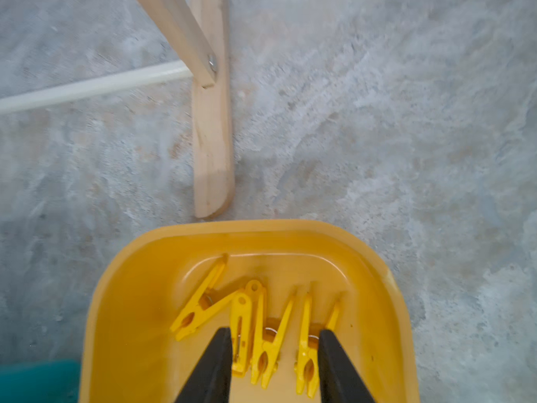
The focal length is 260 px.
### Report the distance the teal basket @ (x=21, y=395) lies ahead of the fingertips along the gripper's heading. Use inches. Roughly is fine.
1 inch from the fingertips.

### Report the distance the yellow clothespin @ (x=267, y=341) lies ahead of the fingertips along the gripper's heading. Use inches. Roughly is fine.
2 inches from the fingertips.

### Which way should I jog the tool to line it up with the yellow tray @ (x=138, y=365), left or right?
It's left for the yellow tray @ (x=138, y=365).

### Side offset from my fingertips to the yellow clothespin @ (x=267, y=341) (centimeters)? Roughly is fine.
1 centimeter left or so.

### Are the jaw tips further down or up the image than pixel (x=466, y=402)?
In the image, the jaw tips appear further up.

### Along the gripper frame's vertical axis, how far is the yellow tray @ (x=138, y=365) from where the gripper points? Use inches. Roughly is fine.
In the tool frame, the vertical correction needed to align with the yellow tray @ (x=138, y=365) is 3 inches down.

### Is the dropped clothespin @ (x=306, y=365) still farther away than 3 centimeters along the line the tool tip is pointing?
Yes

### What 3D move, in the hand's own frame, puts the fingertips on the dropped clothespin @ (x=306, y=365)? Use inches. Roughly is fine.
Using the gripper's own axes, the move from the fingertips to the dropped clothespin @ (x=306, y=365) is 1 inch right, 3 inches down and 2 inches forward.

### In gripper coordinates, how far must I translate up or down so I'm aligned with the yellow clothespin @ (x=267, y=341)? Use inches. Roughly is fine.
The gripper's vertical error to the yellow clothespin @ (x=267, y=341), expressed in its own frame, is 3 inches down.

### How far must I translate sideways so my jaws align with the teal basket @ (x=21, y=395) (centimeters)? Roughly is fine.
15 centimeters left to line up with the teal basket @ (x=21, y=395).

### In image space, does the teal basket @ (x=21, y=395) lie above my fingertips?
No.

